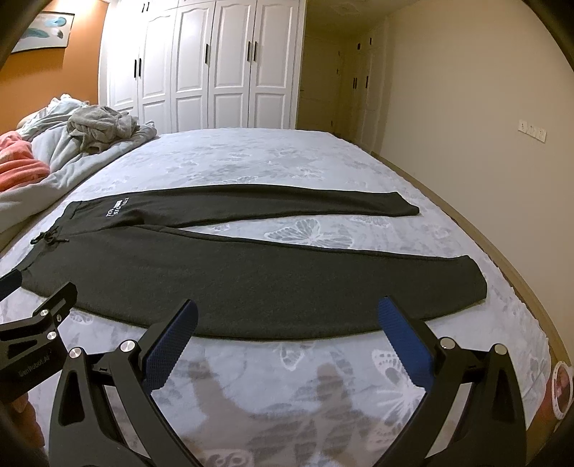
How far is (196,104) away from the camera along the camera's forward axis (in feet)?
5.727

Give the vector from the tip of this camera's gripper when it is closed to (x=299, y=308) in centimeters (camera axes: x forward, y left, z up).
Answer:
(10.5, -1.4, -4.6)

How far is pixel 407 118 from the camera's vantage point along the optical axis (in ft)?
6.290

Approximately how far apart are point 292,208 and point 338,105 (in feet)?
13.192

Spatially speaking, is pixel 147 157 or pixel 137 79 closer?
pixel 147 157

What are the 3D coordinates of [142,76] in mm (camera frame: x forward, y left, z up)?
(1439, 1453, 1588)

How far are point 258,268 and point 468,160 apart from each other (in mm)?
1822

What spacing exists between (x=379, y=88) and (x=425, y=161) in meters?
1.384

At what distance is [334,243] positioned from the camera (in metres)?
0.345

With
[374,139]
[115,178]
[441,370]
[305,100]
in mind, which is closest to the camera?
[441,370]

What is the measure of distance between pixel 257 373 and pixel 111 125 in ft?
4.494

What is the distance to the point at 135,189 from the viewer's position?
50.0 centimetres

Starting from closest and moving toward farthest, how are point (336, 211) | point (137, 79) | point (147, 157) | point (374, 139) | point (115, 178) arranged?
1. point (336, 211)
2. point (115, 178)
3. point (147, 157)
4. point (137, 79)
5. point (374, 139)

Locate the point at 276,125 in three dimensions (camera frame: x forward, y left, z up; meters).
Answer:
(1.967, 0.089, 1.044)

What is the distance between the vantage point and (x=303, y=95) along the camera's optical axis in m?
3.373

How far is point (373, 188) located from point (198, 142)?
86.8cm

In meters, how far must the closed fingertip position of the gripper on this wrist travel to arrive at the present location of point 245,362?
0.105

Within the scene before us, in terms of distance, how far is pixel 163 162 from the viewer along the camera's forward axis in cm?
70.5

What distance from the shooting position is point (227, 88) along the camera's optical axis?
1.696m

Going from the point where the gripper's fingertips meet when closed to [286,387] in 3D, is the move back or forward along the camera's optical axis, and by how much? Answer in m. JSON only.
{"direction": "forward", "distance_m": 0.031}

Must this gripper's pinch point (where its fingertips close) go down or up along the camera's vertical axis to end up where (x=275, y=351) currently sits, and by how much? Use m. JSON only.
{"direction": "down", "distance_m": 0.077}

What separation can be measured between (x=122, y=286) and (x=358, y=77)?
395.0cm

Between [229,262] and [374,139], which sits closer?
[229,262]

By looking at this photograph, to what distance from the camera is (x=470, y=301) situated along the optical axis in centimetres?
23.0

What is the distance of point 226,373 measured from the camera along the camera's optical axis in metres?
0.166

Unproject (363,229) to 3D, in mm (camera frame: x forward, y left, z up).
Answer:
(386, -142, 8)

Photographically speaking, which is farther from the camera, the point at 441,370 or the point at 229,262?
the point at 229,262
